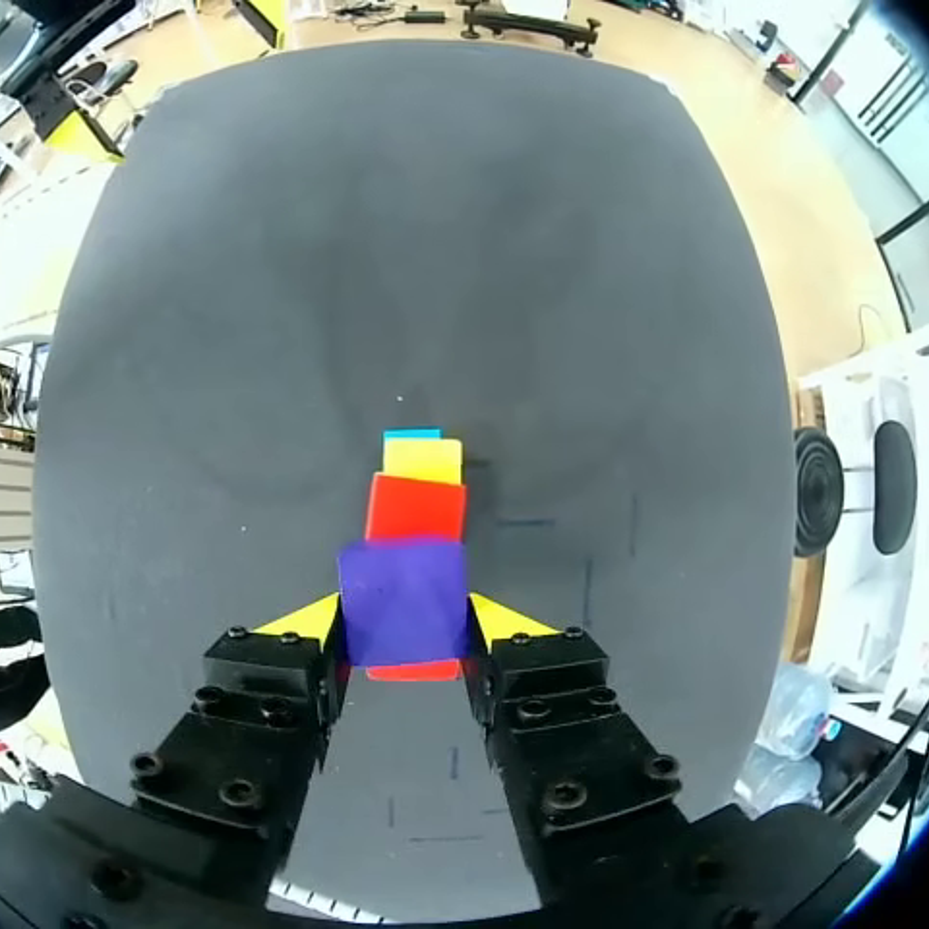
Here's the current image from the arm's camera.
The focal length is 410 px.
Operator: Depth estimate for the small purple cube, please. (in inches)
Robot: ~4.0 inches.
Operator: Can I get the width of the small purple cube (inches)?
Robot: ~1.3 inches.
